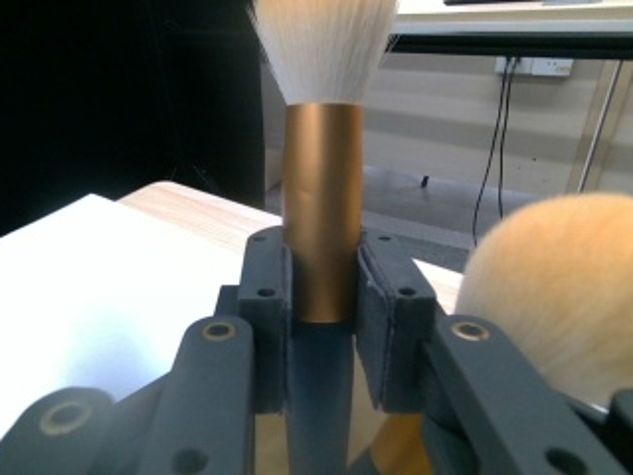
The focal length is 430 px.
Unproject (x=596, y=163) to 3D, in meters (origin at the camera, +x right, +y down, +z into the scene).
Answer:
(0.747, -0.200, 1.215)

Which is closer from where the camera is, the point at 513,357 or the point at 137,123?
the point at 513,357

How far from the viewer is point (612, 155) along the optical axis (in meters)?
1.186

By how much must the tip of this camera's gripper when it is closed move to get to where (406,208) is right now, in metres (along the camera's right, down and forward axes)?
(0.346, -0.118, 1.599)

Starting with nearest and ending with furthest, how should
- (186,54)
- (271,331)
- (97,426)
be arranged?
1. (97,426)
2. (271,331)
3. (186,54)

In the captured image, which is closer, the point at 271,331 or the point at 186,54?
the point at 271,331

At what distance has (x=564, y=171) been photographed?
4.127ft

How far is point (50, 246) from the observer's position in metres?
0.414

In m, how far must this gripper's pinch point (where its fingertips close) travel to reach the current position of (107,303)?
0.285

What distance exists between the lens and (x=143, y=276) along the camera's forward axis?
365 millimetres

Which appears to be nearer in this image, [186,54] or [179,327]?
[179,327]

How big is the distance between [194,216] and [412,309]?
0.441m

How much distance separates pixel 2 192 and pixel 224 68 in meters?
0.701

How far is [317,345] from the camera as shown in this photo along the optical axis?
0.296 ft

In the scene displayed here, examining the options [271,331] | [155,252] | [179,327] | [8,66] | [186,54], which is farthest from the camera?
[186,54]

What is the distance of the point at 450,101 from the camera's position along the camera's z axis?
131.1cm

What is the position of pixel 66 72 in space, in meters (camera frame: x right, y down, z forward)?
(-0.718, -0.475, 1.168)

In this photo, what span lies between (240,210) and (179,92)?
3.411 ft

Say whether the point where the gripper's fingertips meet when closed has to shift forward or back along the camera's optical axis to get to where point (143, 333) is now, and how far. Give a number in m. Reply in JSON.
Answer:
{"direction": "forward", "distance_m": 0.194}

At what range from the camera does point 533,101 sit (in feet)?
3.930

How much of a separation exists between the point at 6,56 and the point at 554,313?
1.352 metres

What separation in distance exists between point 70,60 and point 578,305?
4.666 feet

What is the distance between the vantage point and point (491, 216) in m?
1.434

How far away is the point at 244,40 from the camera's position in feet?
3.662

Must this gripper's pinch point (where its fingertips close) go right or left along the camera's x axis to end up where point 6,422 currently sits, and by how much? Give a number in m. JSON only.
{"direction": "left", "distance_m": 0.189}

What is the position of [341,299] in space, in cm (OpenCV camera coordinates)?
(0.5, 1.3, 9.2)

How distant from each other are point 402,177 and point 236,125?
89.5 cm
